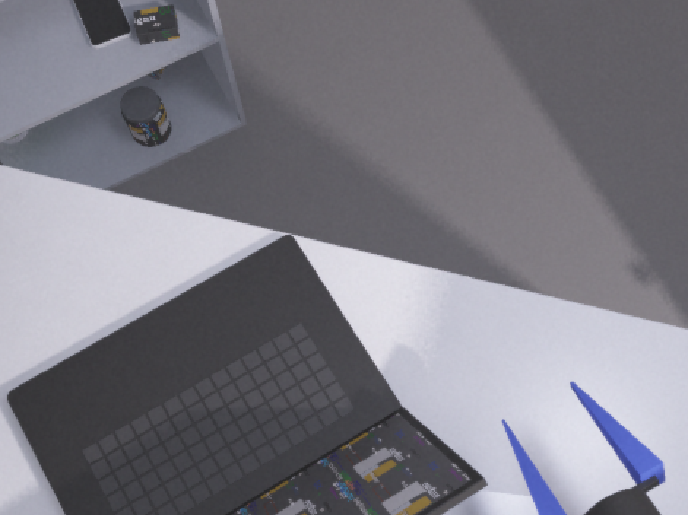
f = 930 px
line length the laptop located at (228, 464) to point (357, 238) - 32.5 inches.
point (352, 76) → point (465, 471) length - 47.1 inches.
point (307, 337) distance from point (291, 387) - 2.2 inches.
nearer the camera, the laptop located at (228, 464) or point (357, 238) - The laptop located at (228, 464).
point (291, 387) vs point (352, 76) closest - Point (291, 387).
